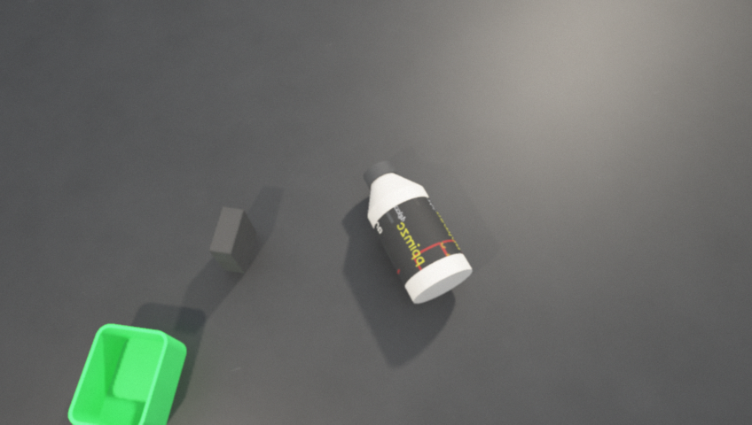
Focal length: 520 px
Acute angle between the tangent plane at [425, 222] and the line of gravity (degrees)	75
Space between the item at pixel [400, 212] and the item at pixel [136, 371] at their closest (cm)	19
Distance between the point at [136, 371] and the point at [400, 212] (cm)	26
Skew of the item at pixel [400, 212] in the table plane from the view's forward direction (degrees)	26
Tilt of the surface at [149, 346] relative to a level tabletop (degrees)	0
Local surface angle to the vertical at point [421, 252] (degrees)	73
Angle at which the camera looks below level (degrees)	66
